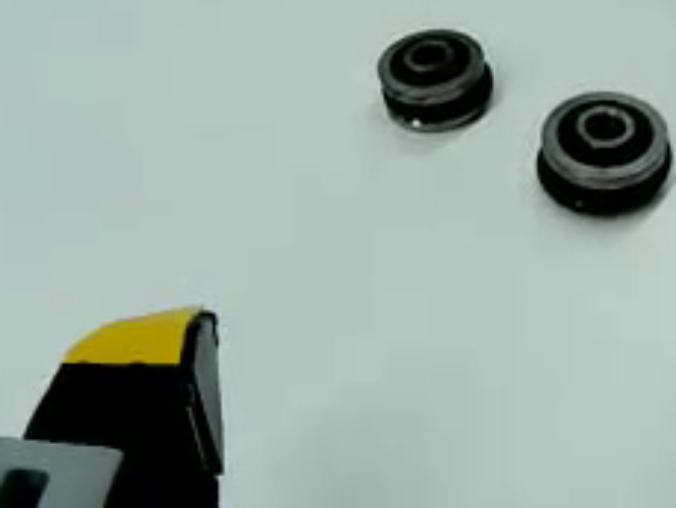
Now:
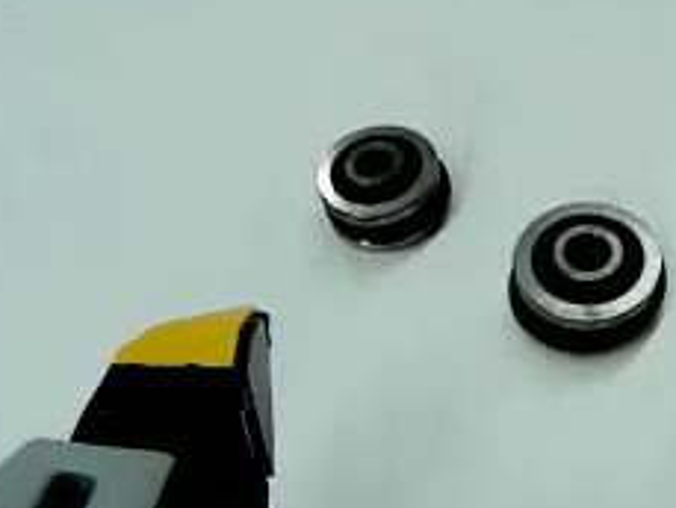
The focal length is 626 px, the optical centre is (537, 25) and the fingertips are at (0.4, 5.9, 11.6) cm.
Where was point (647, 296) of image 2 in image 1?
[656, 164]
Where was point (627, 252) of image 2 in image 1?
[639, 128]
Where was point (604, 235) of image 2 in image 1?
[619, 115]
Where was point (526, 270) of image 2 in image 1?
[552, 138]
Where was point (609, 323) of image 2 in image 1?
[621, 183]
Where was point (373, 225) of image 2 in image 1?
[424, 105]
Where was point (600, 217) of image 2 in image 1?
[618, 102]
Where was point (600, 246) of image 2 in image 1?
[616, 123]
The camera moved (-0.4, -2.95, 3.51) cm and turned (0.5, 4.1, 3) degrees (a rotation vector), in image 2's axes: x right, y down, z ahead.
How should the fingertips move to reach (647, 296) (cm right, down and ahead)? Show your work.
Match in image 1: (656, 164)
Lens distortion: too large to triangulate
Depth: about 15.6 cm
Right of the camera: about 3.0 cm
Down from the camera: about 7.3 cm
From the fingertips = (right, down, depth) - fingertips = (3.0, 7.3, 15.6) - (0.4, 5.9, 11.6) = (2.6, 1.4, 4.0) cm
If I closed now, would that point be between the fingertips? no
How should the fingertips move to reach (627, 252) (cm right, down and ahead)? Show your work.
Match in image 1: (639, 128)
Lens distortion: too large to triangulate
Depth: about 16.6 cm
Right of the camera: about 2.5 cm
Down from the camera: about 6.4 cm
From the fingertips = (right, down, depth) - fingertips = (2.5, 6.4, 16.6) - (0.4, 5.9, 11.6) = (2.1, 0.5, 5.0) cm
If I closed now, would that point be between the fingertips? no
